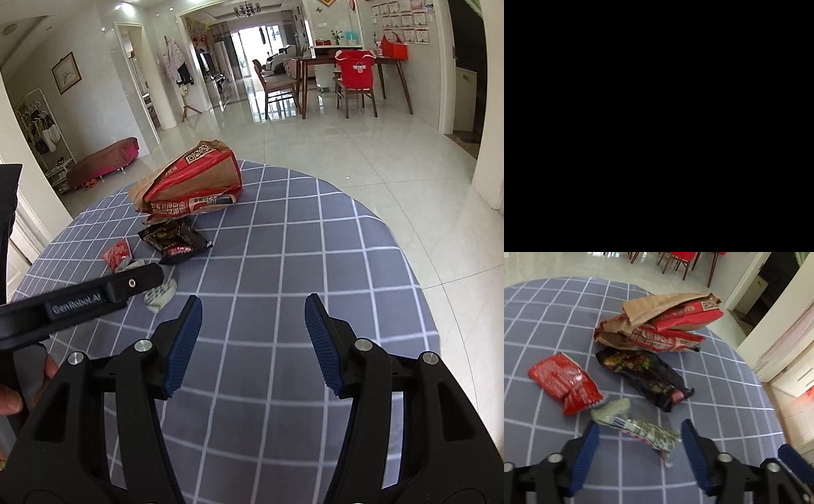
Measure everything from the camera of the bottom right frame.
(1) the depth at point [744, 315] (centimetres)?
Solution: 258.5
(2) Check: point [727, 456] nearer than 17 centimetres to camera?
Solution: Yes
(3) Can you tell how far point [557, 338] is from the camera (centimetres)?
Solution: 15.1
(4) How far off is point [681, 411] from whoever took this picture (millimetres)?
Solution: 157
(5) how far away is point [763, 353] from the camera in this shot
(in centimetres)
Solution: 148.4
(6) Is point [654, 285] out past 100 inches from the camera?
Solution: No
